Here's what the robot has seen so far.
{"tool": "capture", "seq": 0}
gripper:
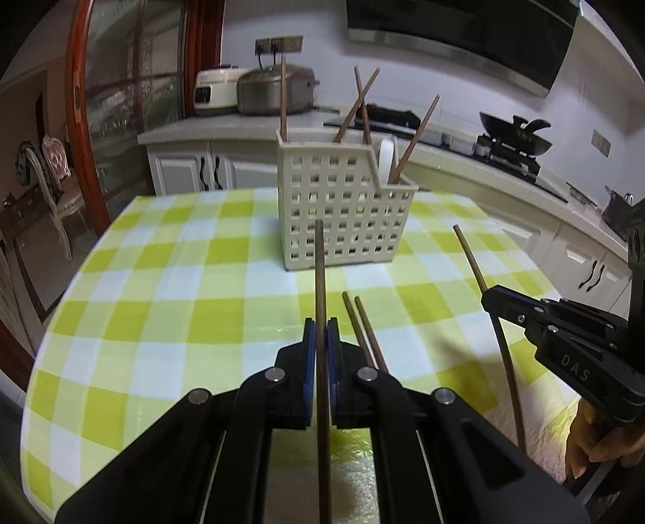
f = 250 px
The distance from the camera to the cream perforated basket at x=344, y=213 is 10.1 in.
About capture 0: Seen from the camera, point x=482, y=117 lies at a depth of 24.7 in.
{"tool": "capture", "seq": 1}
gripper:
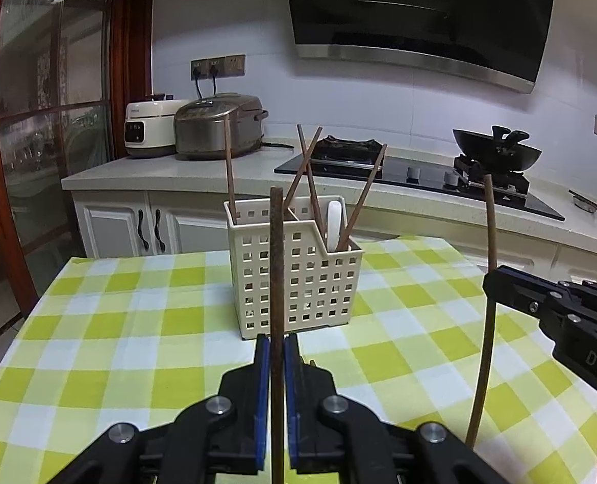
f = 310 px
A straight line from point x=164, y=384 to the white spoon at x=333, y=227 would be 10.6 in long.
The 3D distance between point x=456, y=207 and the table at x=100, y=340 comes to 27.5 in.
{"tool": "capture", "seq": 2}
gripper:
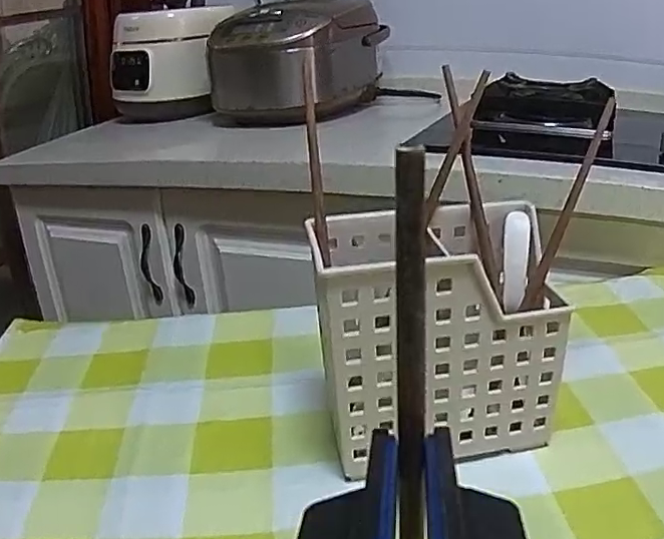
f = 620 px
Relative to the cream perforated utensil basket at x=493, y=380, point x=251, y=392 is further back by 4.8 in.
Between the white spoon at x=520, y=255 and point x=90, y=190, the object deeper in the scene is point x=90, y=190.
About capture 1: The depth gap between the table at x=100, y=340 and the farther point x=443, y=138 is 30.4 in.
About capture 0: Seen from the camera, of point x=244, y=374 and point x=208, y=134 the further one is point x=208, y=134.
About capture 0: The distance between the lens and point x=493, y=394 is 7.0 in.
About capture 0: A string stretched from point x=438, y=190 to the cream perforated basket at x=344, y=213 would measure 16.9 in.
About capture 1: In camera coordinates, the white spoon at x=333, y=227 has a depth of 15.4 in.
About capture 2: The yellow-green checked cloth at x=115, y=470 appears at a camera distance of 15.7 in.
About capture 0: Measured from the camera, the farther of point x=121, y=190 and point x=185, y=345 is point x=121, y=190.
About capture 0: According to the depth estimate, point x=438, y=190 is 22.1 in from the camera.
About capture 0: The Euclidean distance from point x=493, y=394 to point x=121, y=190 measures 54.7 in.
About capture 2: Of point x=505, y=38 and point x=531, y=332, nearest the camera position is point x=531, y=332.
